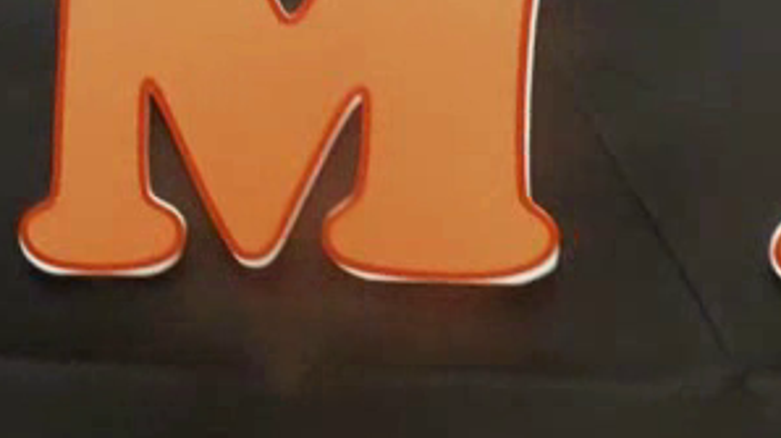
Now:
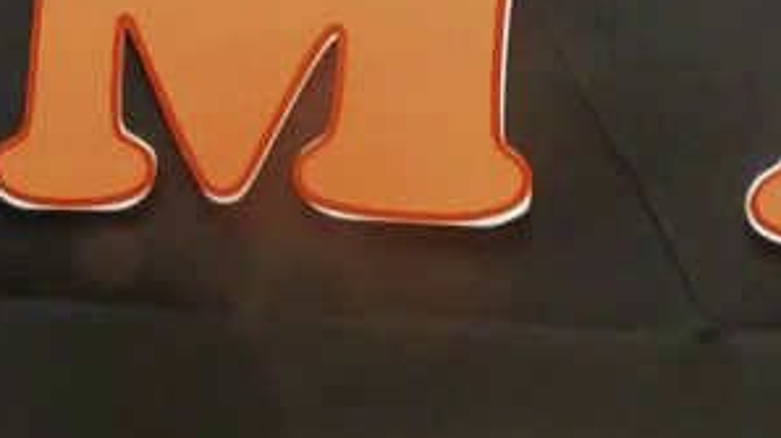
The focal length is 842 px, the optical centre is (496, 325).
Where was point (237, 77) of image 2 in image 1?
[263, 140]
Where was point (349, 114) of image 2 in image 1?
[376, 175]
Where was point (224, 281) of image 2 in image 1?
[256, 342]
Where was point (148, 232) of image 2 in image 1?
[180, 295]
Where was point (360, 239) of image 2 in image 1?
[391, 299]
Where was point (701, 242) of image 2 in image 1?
[727, 289]
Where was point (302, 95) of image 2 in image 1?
[328, 158]
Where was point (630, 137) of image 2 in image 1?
[654, 189]
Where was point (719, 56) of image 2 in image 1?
[739, 105]
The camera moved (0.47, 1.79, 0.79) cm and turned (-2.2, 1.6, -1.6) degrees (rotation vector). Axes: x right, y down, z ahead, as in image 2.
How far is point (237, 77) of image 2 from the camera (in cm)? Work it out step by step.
Match in image 1: (263, 140)
Lens distortion: too large to triangulate
Estimated depth ~ 45.9 cm
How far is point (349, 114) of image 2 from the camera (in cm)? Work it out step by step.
Match in image 1: (376, 175)
Lens distortion: too large to triangulate
Estimated depth ~ 47.4 cm
